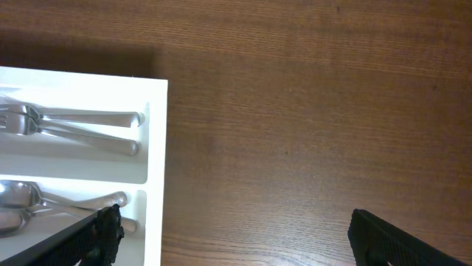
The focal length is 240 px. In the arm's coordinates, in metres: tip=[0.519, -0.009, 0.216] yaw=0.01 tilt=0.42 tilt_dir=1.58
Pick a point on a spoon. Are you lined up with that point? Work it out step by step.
Spoon: at (20, 196)
Where the gripper would land: (234, 158)
Error right in the image ≈ -0.274 m
Error up in the image ≈ -0.050 m
Image right, in the arm's axes = (cos(yaw), sin(yaw)) = (cos(0.01), sin(0.01)) = (1.000, 0.010)
Image up, in the arm's axes = (-sin(yaw), cos(yaw)) = (-0.010, 1.000)
Move = error right × image right + error up × image up = -0.274 × (1.000, 0.010) + (-0.050) × (-0.010, 1.000) = (-0.274, -0.053) m
Target = tip + move = (0.519, -0.009) + (-0.274, -0.053) = (0.245, -0.062) m
Length of the move = √((-0.274)² + (-0.053)²) = 0.279 m
Lined up (within 0.02 m)? 0.279 ≥ 0.02, so no
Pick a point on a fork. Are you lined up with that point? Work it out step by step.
Fork: at (17, 124)
Where the gripper would land: (234, 158)
Error right in the image ≈ -0.275 m
Error up in the image ≈ 0.042 m
Image right, in the arm's axes = (cos(yaw), sin(yaw)) = (cos(0.01), sin(0.01)) = (1.000, 0.010)
Image up, in the arm's axes = (-sin(yaw), cos(yaw)) = (-0.010, 1.000)
Move = error right × image right + error up × image up = -0.275 × (1.000, 0.010) + 0.042 × (-0.010, 1.000) = (-0.275, 0.039) m
Target = tip + move = (0.519, -0.009) + (-0.275, 0.039) = (0.244, 0.030) m
Length of the move = √((-0.275)² + 0.039²) = 0.278 m
Lined up (within 0.02 m)? 0.278 ≥ 0.02, so no
